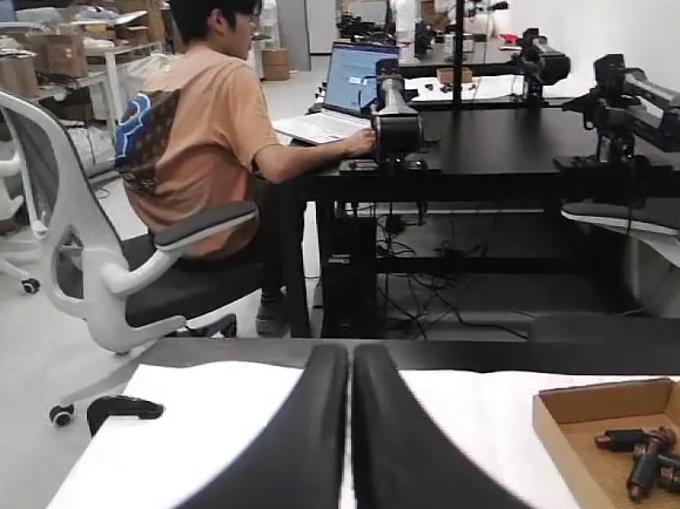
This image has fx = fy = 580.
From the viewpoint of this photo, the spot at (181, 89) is 1.44 m away.
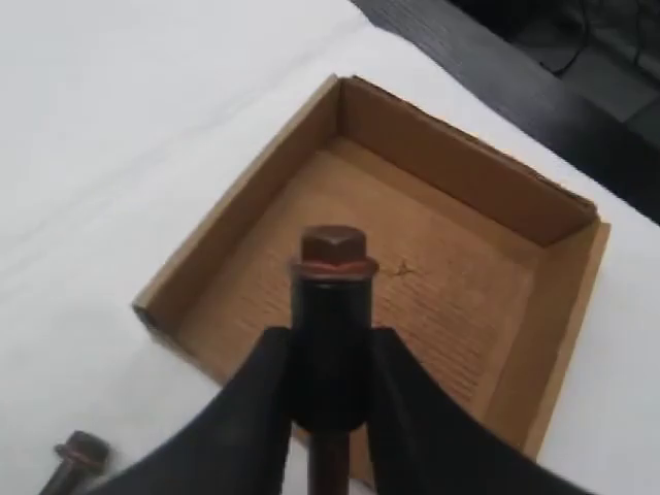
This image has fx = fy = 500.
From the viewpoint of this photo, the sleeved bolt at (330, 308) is 0.11 m away.
